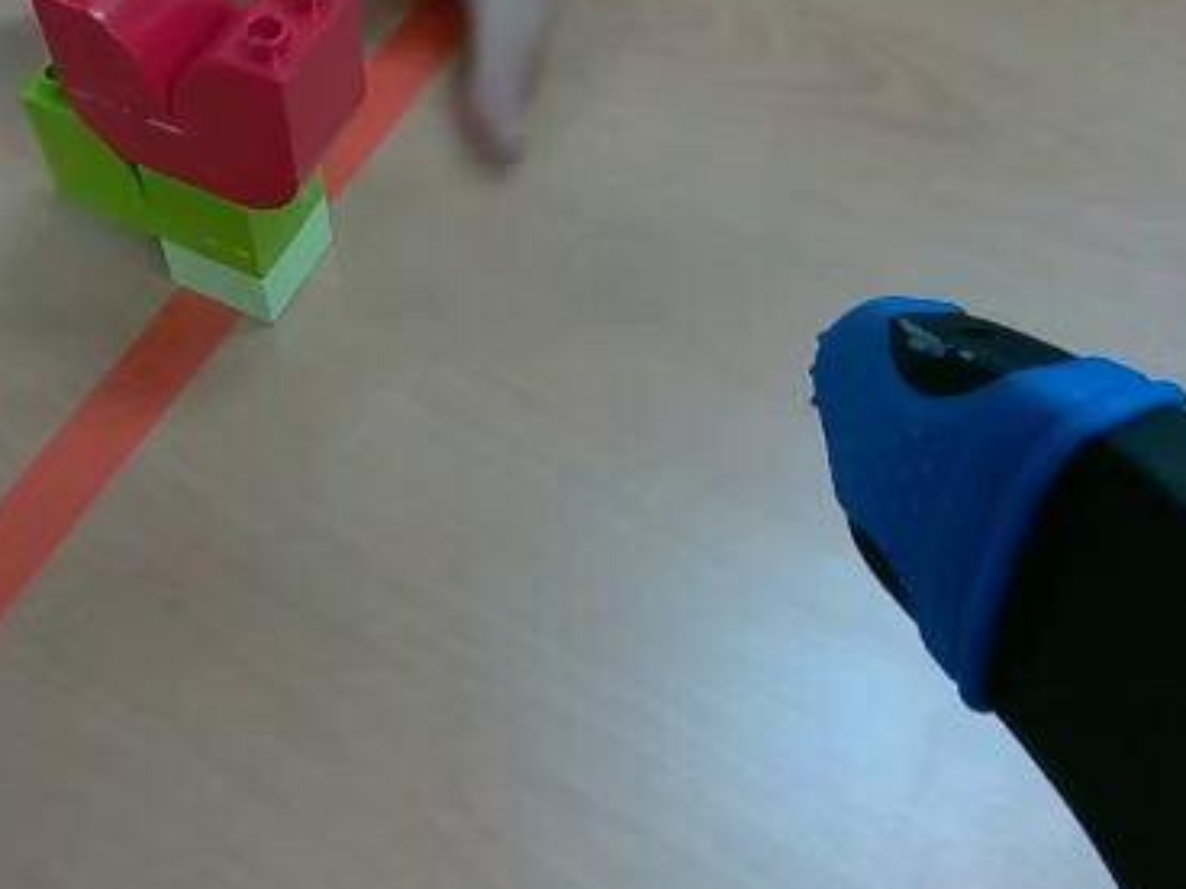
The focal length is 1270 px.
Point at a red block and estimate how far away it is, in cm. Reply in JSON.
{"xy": [220, 95], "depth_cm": 26.5}
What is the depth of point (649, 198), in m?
0.353
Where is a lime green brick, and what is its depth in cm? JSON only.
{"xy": [233, 236], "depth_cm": 30.5}
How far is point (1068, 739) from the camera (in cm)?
8.7
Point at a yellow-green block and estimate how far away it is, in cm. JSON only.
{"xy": [91, 175], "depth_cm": 31.7}
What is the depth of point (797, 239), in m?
0.343
